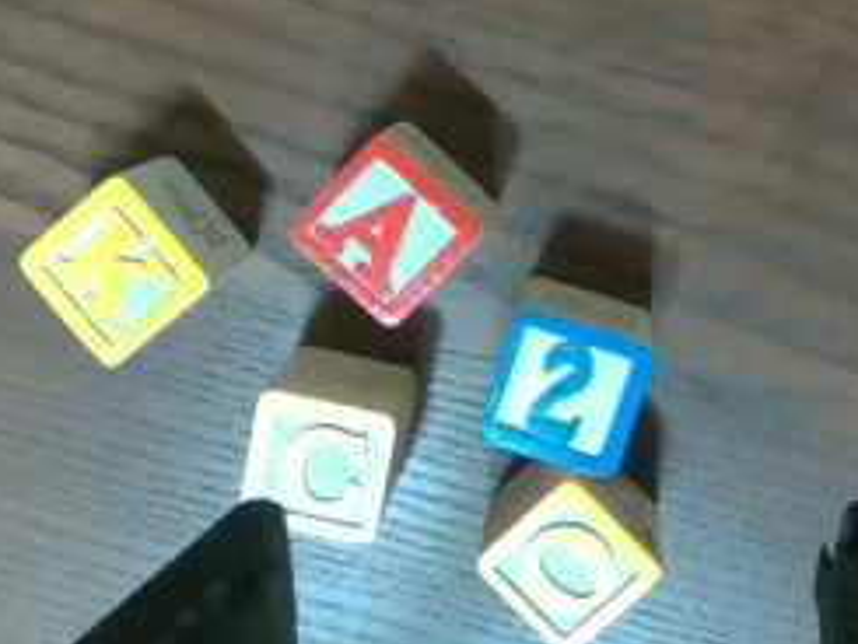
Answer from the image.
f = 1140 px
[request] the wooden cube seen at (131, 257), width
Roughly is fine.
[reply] 4 cm
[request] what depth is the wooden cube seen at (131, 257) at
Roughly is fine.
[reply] 23 cm
